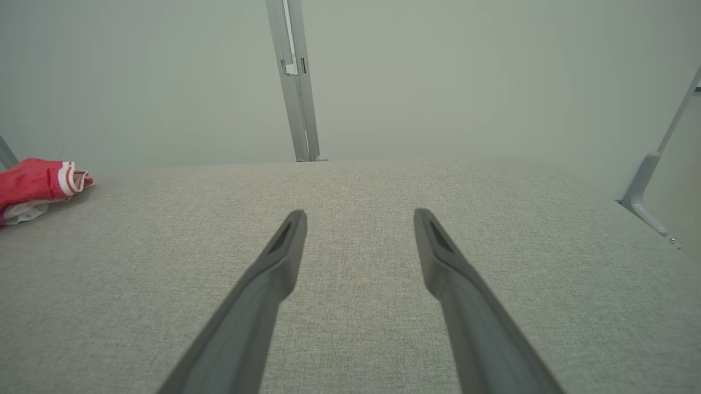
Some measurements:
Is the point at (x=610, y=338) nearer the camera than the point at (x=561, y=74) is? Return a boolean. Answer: True
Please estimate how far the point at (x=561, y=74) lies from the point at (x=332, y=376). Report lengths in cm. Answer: Roughly 80.1 cm
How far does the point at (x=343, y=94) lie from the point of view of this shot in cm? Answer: Roughly 66.7 cm
